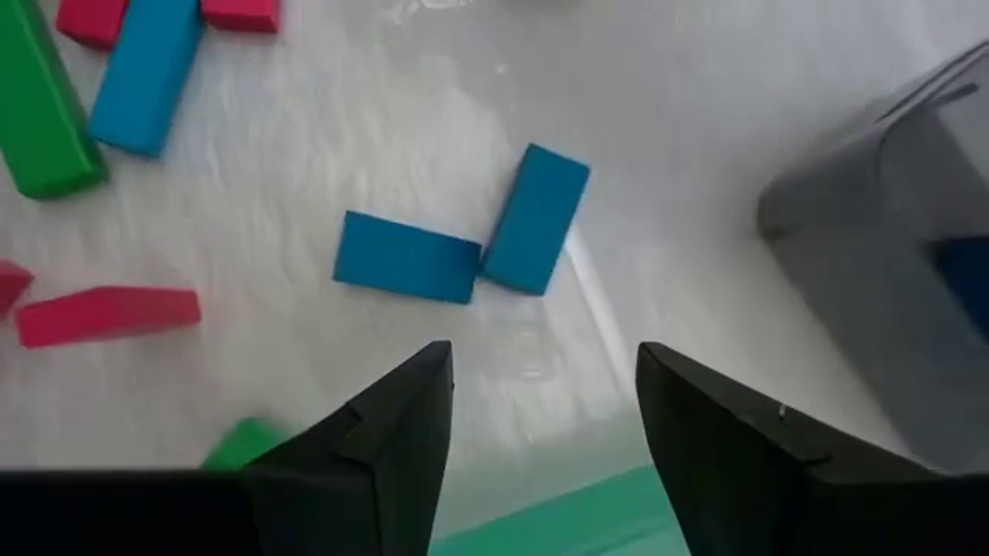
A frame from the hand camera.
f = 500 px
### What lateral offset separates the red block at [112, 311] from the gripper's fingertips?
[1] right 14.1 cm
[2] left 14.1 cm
2

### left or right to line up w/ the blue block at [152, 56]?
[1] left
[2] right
1

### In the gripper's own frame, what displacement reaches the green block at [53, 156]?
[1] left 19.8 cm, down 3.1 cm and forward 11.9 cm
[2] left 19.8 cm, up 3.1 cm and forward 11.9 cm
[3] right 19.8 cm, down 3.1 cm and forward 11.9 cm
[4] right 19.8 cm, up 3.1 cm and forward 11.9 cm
2

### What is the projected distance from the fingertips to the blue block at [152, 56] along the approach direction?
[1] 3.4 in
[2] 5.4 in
2

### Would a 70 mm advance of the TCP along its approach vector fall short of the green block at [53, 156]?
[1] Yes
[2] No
1

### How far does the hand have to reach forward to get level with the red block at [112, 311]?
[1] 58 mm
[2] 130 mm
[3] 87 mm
1

